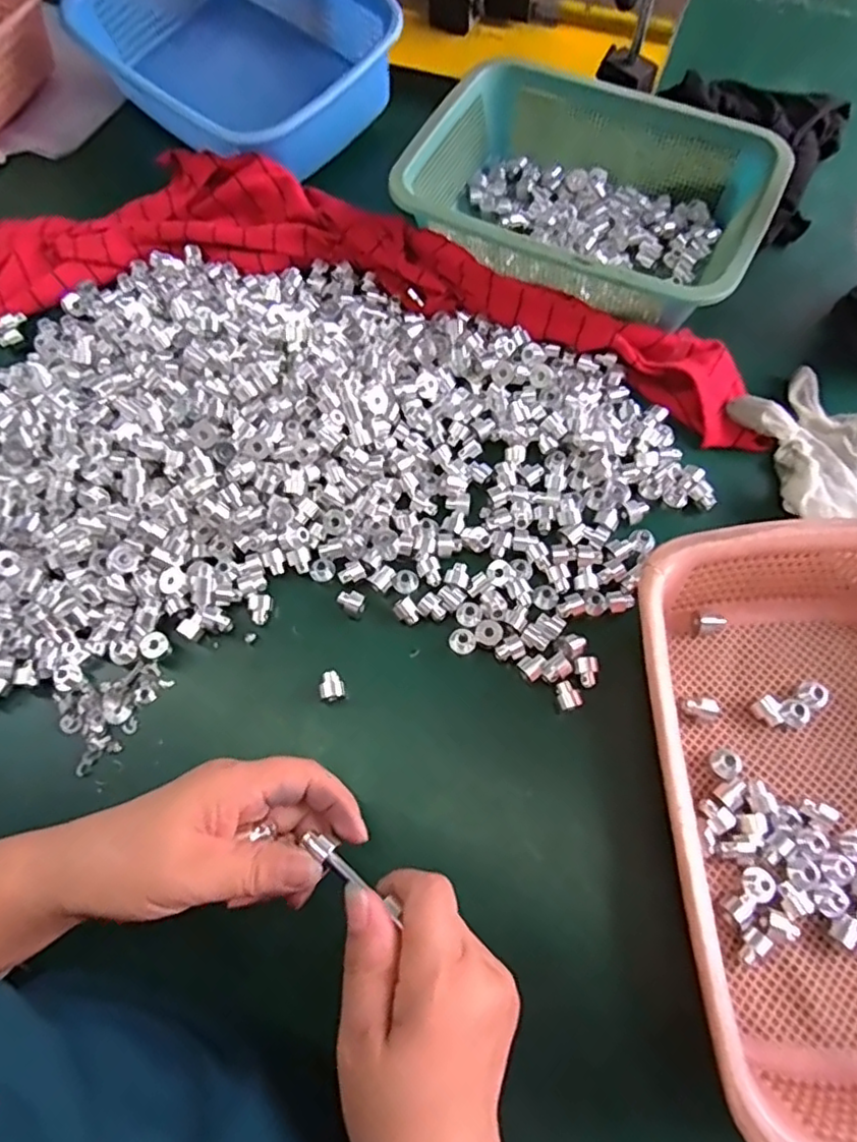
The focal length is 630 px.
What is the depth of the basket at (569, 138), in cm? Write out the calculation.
Opposite edges: (422, 126), (757, 250)
Real size ≈ 28.5 cm
Size in pixels = sqrt((757 - 422)^2 + (250 - 126)^2) = 357 px
Distance from the camera = focal length * real size / size in pixels = 630 * 28.5 / 357 = 50.3 cm
